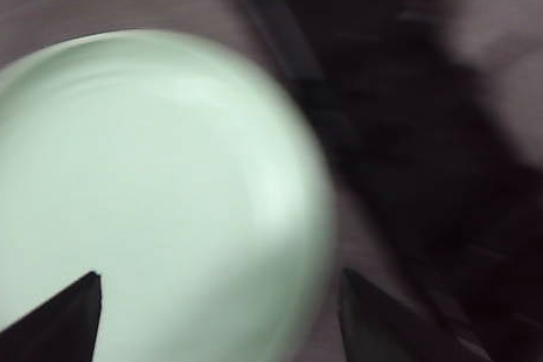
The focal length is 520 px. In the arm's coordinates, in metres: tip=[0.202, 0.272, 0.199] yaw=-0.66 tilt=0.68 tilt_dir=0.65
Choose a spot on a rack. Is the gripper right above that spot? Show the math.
Rack: at (396, 118)
Spot straight below the gripper: (152, 302)
Offset right in the picture ≈ 0.142 m
Offset up in the picture ≈ 0.111 m
Picture right, in the arm's axes = (cos(yaw), sin(yaw)) = (cos(-0.66), sin(-0.66)) = (0.790, -0.613)
Picture up, in the arm's axes = (-sin(yaw), cos(yaw)) = (0.613, 0.790)
Move = offset right × picture right + offset up × picture up = 0.142 × (0.790, -0.613) + 0.111 × (0.613, 0.790) = (0.180, 0.001) m
Goal = tip + move = (0.202, 0.272) + (0.180, 0.001) = (0.382, 0.273) m
Length of the move = √(0.180² + 0.001²) = 0.180 m
Lined up (within 0.02 m)? 0.180 ≥ 0.02, so no
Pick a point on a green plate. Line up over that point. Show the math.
Green plate: at (117, 223)
Spot straight below the gripper: (152, 302)
Offset right in the picture ≈ -0.021 m
Offset up in the picture ≈ 0.040 m
Picture right, in the arm's axes = (cos(yaw), sin(yaw)) = (cos(-0.66), sin(-0.66)) = (0.790, -0.613)
Picture up, in the arm's axes = (-sin(yaw), cos(yaw)) = (0.613, 0.790)
Move = offset right × picture right + offset up × picture up = -0.021 × (0.790, -0.613) + 0.040 × (0.613, 0.790) = (0.008, 0.044) m
Goal = tip + move = (0.202, 0.272) + (0.008, 0.044) = (0.210, 0.316) m
Length of the move = √(0.008² + 0.044²) = 0.045 m
Lined up before the move (within 0.02 m)? 0.045 ≥ 0.02, so no
